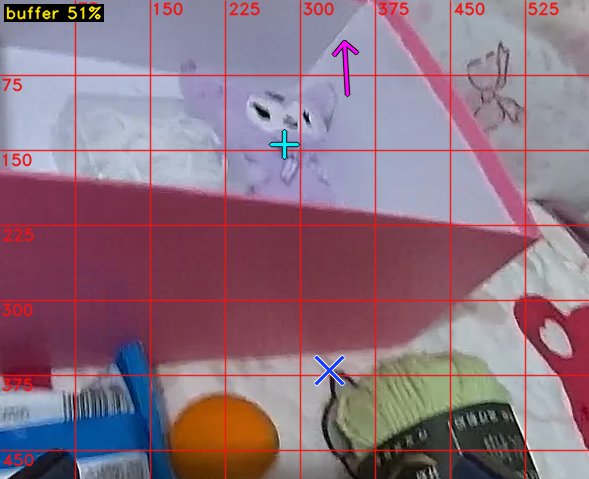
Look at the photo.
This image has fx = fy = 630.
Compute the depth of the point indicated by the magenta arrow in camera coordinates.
363 millimeters
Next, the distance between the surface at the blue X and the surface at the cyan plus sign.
115 millimeters
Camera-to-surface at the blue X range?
284 millimeters
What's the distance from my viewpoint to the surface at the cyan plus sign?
322 millimeters
